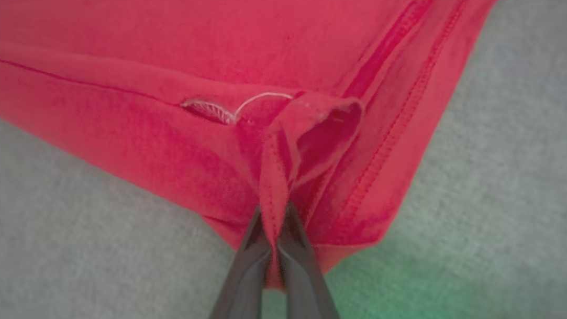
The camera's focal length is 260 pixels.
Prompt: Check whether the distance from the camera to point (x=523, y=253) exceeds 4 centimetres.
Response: yes

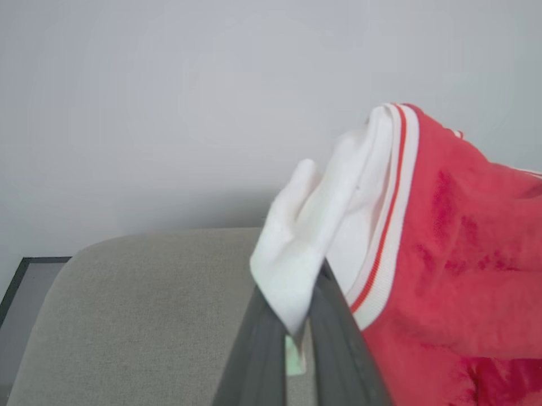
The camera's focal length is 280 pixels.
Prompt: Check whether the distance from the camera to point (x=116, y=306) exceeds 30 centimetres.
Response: yes

